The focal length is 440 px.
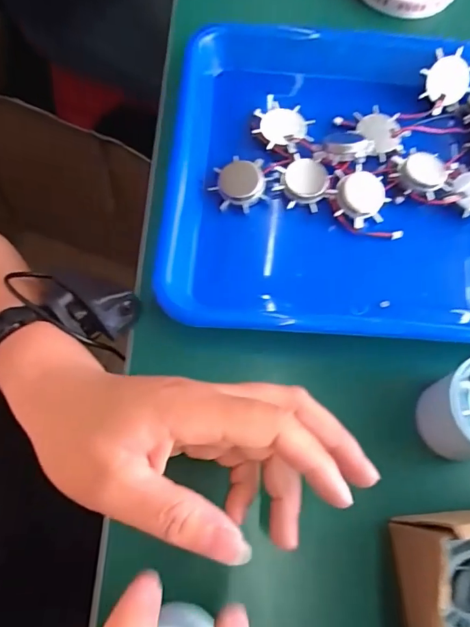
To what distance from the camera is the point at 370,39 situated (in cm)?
34.9

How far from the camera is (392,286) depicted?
295 mm

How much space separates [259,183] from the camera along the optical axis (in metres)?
0.310

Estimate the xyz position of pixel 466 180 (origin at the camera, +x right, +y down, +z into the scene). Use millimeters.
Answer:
(168, -94, 318)

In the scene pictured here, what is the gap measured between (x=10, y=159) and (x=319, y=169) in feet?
2.253

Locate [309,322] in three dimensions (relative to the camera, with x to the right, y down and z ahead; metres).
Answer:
(0.045, 0.007, 0.257)

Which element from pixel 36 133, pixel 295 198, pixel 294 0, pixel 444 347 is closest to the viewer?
pixel 444 347

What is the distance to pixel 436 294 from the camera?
0.290 metres

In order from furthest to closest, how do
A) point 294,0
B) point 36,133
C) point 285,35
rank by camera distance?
point 36,133 → point 294,0 → point 285,35

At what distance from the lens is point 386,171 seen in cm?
32.3

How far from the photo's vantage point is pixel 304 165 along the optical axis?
12.44 inches

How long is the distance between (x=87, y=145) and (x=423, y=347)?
69.5 cm

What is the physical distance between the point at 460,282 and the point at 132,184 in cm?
64.9

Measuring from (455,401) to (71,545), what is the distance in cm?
29.7

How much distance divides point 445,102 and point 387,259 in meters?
0.148

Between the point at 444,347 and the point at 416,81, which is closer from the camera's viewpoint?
the point at 444,347

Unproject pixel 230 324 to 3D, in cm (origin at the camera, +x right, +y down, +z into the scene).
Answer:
(-0.2, 0.8, 25.8)

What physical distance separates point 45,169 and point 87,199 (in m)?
0.083

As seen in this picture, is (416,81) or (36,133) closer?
(416,81)

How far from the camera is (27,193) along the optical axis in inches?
33.20

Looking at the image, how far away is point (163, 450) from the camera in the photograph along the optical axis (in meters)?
0.185

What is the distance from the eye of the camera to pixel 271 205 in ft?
1.046

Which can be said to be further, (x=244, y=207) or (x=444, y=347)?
(x=244, y=207)
